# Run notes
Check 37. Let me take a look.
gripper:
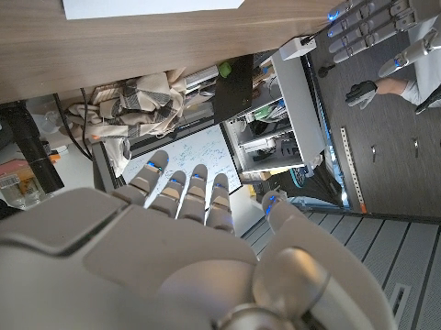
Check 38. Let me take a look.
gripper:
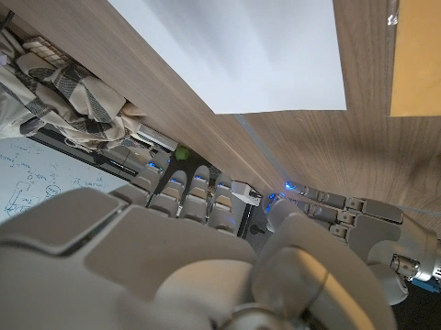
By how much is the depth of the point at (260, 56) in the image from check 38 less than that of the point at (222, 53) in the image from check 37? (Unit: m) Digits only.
0.36
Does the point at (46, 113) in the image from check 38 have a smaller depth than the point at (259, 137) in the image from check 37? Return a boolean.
True
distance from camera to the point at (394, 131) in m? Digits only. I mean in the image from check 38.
0.24
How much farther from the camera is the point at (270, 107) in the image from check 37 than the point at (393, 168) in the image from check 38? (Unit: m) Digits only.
1.69
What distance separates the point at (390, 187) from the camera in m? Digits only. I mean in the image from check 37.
1.81
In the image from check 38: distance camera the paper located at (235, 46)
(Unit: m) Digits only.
0.22
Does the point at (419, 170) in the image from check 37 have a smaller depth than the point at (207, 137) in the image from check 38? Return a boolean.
False
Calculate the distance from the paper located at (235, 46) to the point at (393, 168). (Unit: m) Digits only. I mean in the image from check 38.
0.30
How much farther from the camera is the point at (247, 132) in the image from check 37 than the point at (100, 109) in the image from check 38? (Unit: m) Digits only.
2.00
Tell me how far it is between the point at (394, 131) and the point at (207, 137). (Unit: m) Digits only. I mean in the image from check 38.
0.35
